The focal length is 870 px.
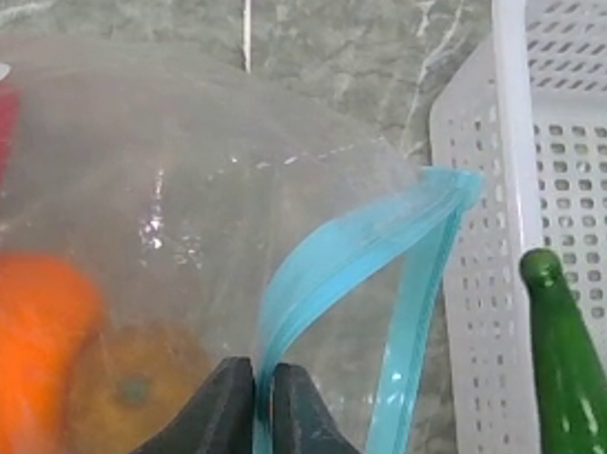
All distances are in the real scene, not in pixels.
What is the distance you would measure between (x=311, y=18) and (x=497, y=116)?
11.1 cm

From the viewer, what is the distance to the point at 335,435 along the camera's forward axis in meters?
0.11

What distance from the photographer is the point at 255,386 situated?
0.14m

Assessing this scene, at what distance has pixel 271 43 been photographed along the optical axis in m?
0.39

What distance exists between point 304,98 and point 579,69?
136 mm

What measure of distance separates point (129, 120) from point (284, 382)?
0.24m

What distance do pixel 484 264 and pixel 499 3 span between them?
105mm

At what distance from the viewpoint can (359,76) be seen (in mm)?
408

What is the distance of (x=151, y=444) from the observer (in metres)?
0.10

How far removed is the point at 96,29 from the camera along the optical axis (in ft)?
1.16

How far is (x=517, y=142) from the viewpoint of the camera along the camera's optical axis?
307mm

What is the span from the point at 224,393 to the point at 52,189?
0.23m

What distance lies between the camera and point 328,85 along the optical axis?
0.40 m

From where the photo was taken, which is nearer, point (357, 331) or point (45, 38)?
point (45, 38)

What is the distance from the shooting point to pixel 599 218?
0.45m

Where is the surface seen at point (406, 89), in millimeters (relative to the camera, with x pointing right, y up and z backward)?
(49, 65, -418)

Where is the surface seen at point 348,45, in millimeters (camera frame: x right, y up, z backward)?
(21, 84, -407)

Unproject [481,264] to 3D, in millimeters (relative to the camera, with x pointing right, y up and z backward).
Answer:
(74, -16, -360)

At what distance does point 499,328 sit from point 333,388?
0.08m
